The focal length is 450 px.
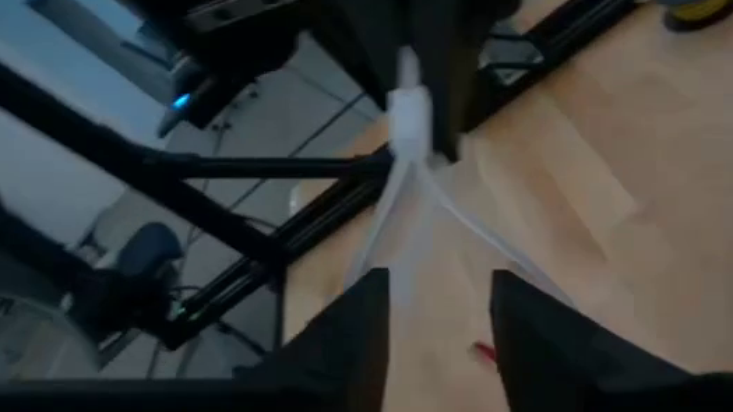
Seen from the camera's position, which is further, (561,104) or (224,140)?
(224,140)

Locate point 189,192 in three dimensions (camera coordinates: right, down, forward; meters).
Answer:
(-0.221, -0.017, 0.581)

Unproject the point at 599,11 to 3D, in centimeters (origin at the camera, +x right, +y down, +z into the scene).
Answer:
(25.8, -21.5, 48.7)

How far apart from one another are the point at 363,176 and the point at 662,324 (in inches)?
14.76

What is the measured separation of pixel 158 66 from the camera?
4682mm

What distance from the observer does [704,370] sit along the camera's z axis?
0.258 meters

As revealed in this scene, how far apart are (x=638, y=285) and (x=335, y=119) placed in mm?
2474

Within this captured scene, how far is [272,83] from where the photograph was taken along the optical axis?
4.017m

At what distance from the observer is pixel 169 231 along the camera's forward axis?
1917 millimetres

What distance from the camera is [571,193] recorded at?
39.6 cm

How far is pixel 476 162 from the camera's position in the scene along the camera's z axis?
0.510m

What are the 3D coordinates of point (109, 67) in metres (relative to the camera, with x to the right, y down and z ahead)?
(-2.537, -1.368, 4.635)

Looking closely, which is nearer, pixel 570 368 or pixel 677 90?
pixel 570 368

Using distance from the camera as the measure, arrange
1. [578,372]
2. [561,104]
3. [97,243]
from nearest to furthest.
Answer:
1. [578,372]
2. [561,104]
3. [97,243]

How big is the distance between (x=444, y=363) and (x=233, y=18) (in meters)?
0.322

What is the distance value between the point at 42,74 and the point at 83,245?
10.894ft

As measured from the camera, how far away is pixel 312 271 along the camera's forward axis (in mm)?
617

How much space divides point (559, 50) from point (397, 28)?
0.449 m

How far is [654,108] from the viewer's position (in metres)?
0.387

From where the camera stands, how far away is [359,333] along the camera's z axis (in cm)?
7.2

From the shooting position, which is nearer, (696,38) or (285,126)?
(696,38)

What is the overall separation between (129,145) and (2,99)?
11.9cm

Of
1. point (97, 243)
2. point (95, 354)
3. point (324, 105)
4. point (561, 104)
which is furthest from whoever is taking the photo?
point (324, 105)
